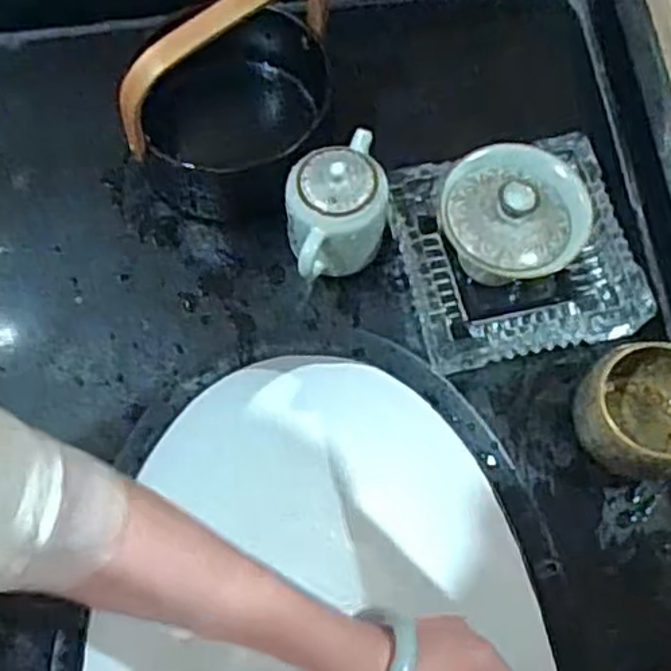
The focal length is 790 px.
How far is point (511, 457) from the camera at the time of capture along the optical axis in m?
0.540

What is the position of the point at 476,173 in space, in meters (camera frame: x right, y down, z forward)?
(0.093, -0.107, 0.542)

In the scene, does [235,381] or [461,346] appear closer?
[461,346]

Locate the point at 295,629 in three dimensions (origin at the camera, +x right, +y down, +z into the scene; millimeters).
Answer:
(-20, 153, 402)

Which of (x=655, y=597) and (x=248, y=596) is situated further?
(x=655, y=597)

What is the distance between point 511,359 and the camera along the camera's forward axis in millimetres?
556

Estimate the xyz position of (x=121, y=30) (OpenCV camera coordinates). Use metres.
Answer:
(-0.179, -0.255, 0.670)

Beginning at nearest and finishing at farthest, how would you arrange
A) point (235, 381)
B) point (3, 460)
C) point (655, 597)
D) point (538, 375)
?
1. point (3, 460)
2. point (655, 597)
3. point (538, 375)
4. point (235, 381)

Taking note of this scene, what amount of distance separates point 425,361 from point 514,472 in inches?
3.79

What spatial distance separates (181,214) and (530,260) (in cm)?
25.8

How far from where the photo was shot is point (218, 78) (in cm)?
64.5

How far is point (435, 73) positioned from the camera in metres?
0.672

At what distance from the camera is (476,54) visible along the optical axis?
677mm

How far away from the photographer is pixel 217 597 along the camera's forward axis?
387 millimetres

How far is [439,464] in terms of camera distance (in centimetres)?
71.4

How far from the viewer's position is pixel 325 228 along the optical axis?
52.9cm

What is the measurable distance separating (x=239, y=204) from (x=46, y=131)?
0.180 m

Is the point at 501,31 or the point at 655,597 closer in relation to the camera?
the point at 655,597

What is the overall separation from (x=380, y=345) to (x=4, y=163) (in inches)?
13.15

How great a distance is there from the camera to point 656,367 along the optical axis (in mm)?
543

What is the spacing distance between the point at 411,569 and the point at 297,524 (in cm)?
10.1

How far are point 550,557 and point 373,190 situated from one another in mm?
267

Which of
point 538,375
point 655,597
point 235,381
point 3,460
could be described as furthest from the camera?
point 235,381
